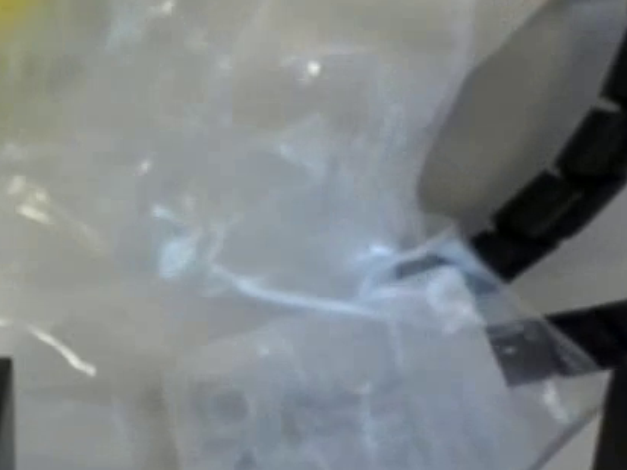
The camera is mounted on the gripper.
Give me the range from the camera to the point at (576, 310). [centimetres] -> 20.7 centimetres
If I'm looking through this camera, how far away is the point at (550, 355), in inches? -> 8.0 inches
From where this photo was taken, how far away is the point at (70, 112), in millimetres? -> 172 millimetres
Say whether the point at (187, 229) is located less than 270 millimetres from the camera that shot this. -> yes
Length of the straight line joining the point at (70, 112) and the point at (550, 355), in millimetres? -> 93 millimetres
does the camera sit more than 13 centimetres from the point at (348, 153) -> yes
